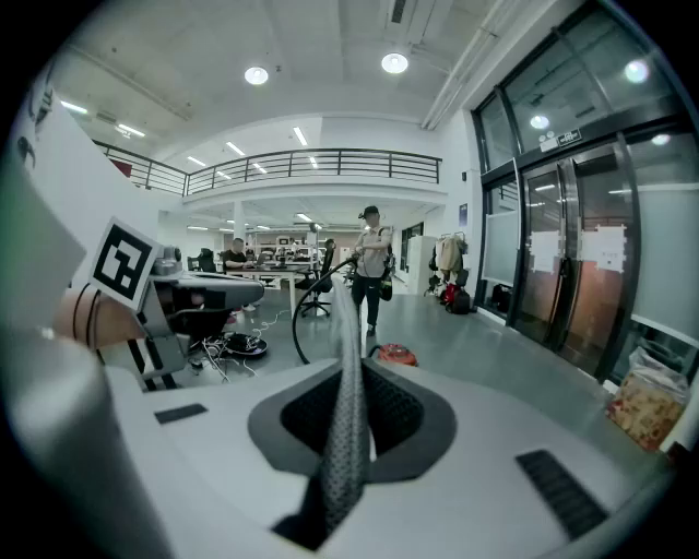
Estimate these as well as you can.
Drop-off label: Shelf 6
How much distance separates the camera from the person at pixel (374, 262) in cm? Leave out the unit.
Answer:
199
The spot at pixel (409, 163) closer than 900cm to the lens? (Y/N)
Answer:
Y
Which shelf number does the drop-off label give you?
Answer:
Shelf 6
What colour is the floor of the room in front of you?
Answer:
The floor is grey.
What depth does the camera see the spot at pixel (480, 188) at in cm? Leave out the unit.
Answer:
273
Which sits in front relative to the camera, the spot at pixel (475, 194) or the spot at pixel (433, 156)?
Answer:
spot at pixel (475, 194)
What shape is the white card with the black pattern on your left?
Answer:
Square
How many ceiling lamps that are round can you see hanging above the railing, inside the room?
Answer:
Two
